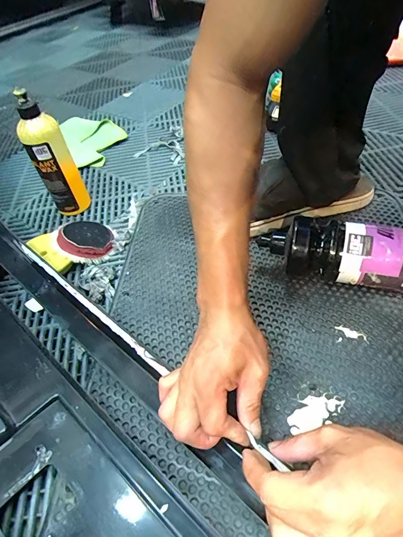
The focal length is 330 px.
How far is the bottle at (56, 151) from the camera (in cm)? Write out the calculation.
Edge pixels: (14, 89), (83, 211)
Physical size ≈ 24.5 cm
Apparent size = sqrt((83 - 14)^2 + (211 - 89)^2) = 140 px
Distance = focal length * physical size / apparent size = 330 * 24.5 / 140 = 57.8 cm
